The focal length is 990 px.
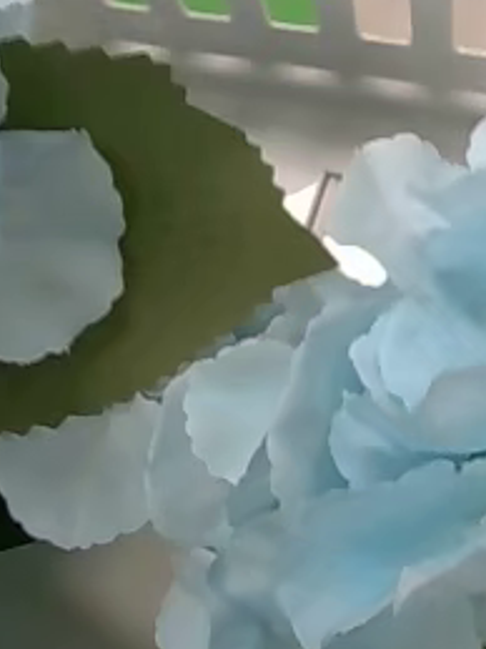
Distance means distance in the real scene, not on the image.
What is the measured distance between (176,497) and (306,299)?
4.1 centimetres

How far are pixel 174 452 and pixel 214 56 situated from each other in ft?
0.51

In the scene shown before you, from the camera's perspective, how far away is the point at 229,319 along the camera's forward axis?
170mm

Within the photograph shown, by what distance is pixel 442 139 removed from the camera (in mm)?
267

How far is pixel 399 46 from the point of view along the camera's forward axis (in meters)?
0.26

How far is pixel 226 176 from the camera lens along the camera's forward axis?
0.536 feet

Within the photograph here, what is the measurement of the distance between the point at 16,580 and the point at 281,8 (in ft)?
0.54

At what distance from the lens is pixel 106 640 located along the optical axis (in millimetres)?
244

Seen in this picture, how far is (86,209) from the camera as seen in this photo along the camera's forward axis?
160 millimetres

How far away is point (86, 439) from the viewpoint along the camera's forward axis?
0.569 ft

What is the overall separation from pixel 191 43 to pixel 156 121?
0.14 m

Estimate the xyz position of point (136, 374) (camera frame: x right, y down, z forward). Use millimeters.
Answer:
(-19, 9, 172)

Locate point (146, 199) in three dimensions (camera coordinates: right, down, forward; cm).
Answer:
(-1.6, -2.0, 16.5)

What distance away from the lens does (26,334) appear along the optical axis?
15.8 cm

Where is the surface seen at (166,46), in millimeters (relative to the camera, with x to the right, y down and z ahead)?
(-22, -79, 292)

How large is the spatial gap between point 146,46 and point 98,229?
148 millimetres

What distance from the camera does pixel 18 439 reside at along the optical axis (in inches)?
6.93

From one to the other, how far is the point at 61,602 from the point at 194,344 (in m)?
0.11
